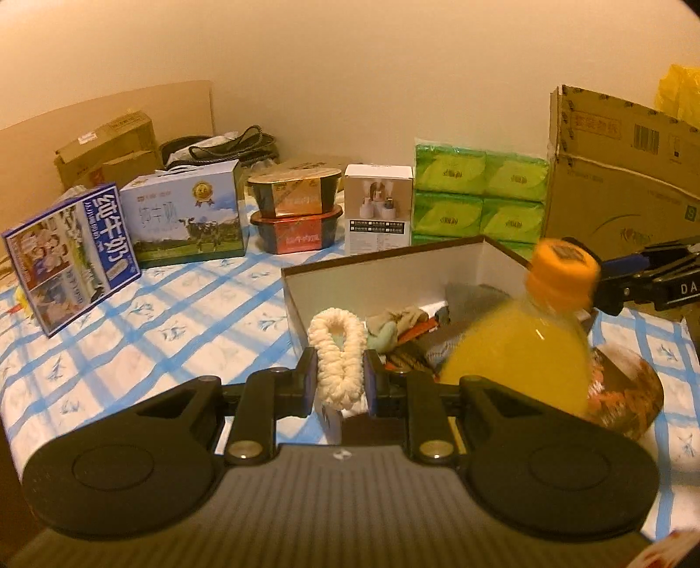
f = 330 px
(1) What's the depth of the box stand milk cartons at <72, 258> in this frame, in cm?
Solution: Approximately 48.6 centimetres
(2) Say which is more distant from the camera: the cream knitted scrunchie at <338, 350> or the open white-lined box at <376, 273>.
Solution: The open white-lined box
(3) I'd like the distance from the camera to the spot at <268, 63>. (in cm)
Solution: Approximately 124.1 centimetres
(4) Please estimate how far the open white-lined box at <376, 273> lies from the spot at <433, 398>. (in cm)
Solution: Approximately 39.1 centimetres
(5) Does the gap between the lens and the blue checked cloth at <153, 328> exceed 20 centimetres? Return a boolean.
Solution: True
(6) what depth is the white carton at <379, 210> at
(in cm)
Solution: Approximately 63.3 centimetres
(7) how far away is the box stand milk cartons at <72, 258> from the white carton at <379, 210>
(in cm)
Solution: Approximately 63.5 centimetres
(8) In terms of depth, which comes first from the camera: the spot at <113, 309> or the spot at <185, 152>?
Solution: The spot at <113, 309>
